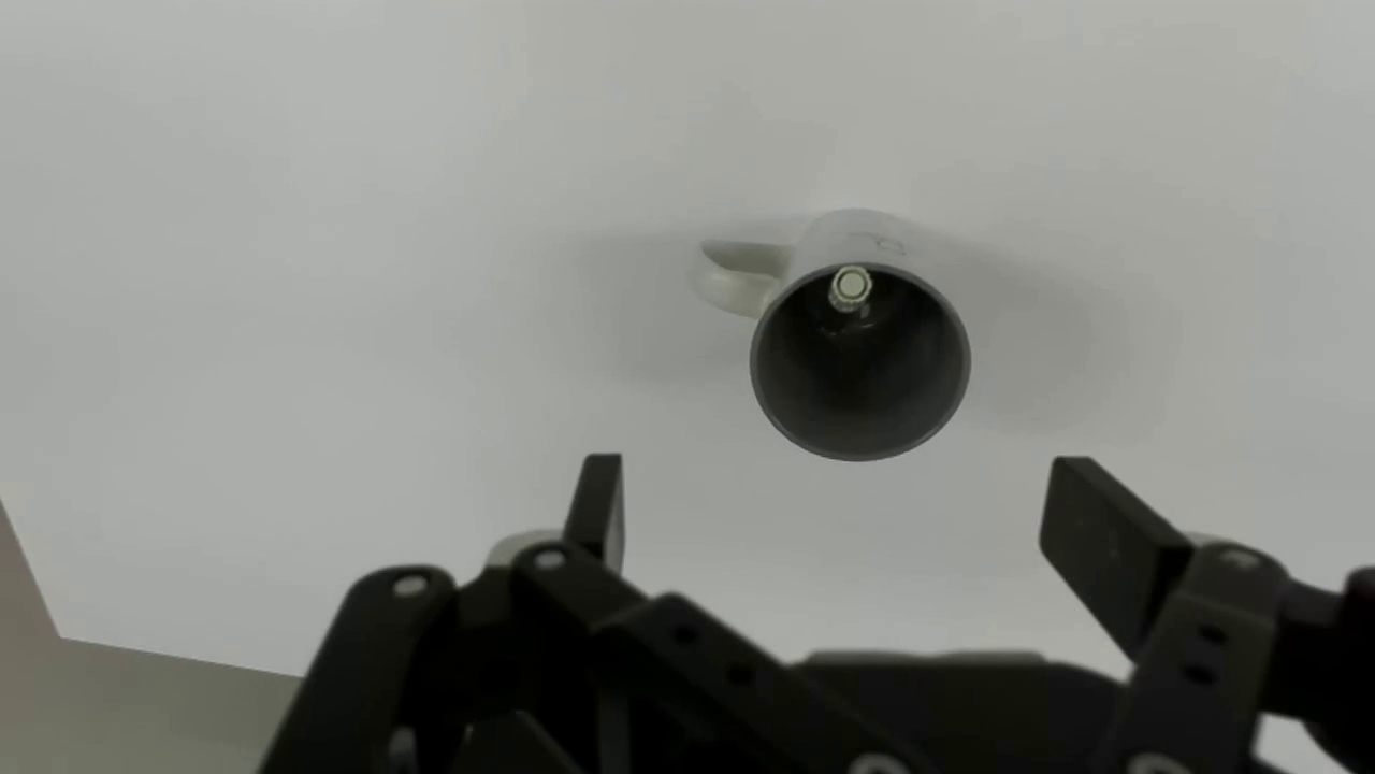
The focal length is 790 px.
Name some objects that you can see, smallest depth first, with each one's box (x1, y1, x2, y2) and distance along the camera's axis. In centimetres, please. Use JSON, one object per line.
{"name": "silver metal bolt", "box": [828, 266, 872, 313], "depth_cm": 28.2}
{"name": "white mug", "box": [691, 210, 971, 461], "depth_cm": 40.3}

